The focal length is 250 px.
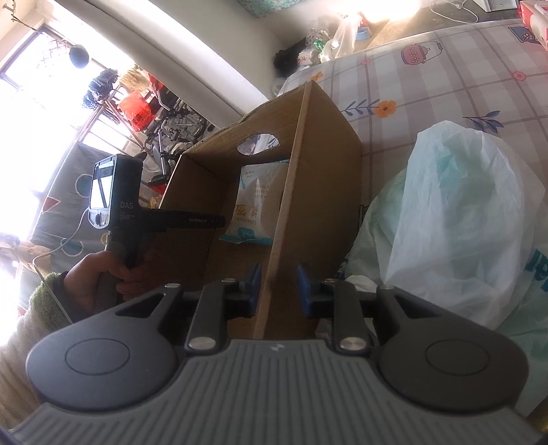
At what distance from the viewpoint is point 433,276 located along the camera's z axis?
11.5 centimetres

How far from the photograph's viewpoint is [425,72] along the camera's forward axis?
31.2 centimetres

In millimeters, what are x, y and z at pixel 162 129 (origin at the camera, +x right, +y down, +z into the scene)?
(-896, -622, 1789)

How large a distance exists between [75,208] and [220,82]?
5.753ft

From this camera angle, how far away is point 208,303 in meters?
0.077

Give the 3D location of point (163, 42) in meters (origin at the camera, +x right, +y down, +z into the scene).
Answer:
(-0.723, -1.057, 1.256)

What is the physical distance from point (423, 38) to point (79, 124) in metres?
2.892

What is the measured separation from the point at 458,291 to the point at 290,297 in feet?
0.367

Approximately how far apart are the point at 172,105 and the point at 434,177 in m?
2.029

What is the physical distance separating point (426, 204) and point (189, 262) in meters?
0.365

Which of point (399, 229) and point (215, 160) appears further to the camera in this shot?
point (215, 160)

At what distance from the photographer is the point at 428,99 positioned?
0.291m

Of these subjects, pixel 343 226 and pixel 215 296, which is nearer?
pixel 215 296

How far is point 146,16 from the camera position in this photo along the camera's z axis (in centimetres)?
105.0

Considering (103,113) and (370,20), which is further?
(103,113)

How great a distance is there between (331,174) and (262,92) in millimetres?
1521

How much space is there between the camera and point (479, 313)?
3.59 inches

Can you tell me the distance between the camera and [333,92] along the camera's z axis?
1.464 feet

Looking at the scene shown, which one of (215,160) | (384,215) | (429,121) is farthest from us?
(215,160)

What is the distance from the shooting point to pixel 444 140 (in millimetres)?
142

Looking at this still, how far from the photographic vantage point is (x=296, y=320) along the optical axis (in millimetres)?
175

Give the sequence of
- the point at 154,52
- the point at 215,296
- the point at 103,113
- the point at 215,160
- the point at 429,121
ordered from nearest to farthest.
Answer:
the point at 215,296 < the point at 429,121 < the point at 215,160 < the point at 154,52 < the point at 103,113

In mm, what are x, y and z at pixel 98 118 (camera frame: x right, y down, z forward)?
(-1875, -951, 2083)
